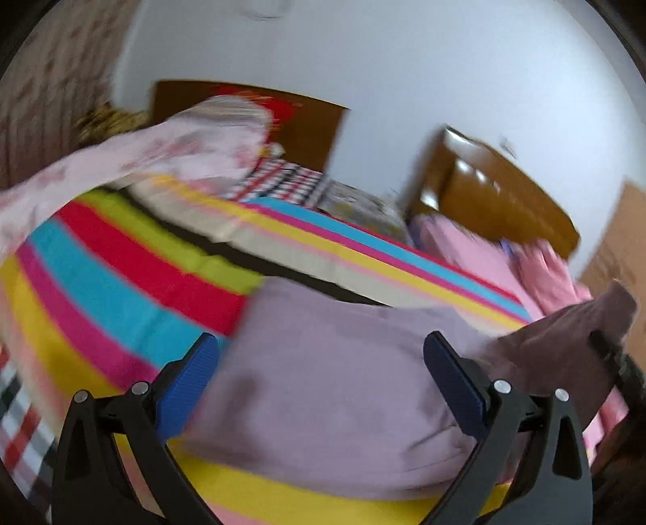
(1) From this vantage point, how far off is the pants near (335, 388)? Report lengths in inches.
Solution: Approx. 7.9 in.
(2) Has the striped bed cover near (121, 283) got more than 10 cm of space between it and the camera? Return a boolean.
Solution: True
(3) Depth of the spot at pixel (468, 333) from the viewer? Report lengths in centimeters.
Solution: Approx. 31.9 cm.
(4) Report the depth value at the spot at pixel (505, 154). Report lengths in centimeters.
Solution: Approx. 127.1 cm.
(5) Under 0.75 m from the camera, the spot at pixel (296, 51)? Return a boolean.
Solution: False
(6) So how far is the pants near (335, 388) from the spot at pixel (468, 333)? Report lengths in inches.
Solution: Approx. 9.5 in.
